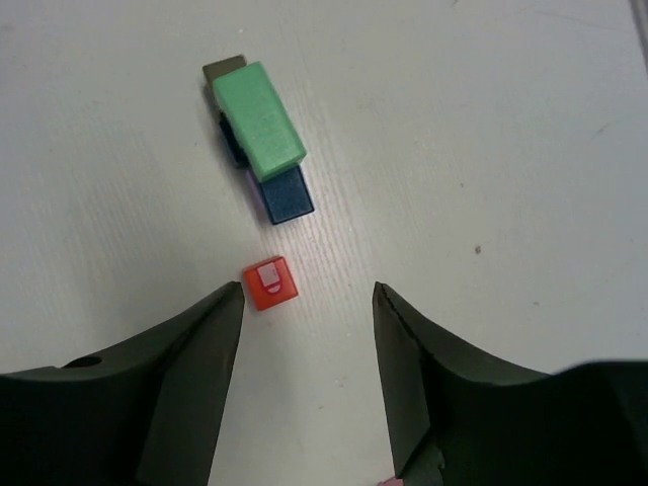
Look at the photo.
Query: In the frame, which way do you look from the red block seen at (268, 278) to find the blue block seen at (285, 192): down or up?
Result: up
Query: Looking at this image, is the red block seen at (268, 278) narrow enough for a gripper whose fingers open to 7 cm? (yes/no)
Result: yes
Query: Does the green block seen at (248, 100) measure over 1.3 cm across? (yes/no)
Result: yes
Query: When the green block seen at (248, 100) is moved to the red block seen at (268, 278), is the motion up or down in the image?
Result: down
